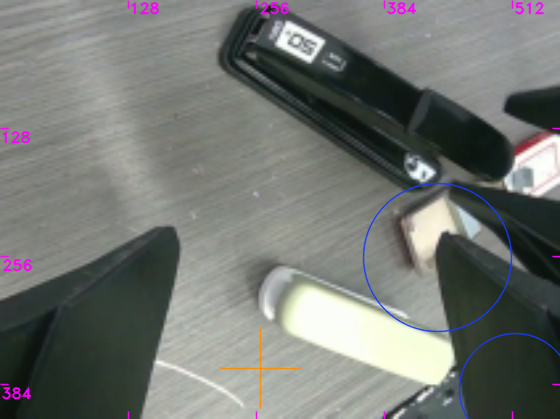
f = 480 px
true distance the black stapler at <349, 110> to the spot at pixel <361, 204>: 7.3 centimetres
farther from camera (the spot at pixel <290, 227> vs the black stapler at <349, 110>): the spot at pixel <290, 227>
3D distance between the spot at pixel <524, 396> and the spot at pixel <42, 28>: 21.6 centimetres
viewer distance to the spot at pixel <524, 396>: 8.8 centimetres
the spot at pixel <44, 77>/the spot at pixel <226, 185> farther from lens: the spot at pixel <226, 185>
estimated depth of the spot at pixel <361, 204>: 28.4 centimetres
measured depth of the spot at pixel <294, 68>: 21.2 centimetres
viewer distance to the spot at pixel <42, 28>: 20.3 centimetres
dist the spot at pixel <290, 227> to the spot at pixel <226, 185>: 4.4 centimetres
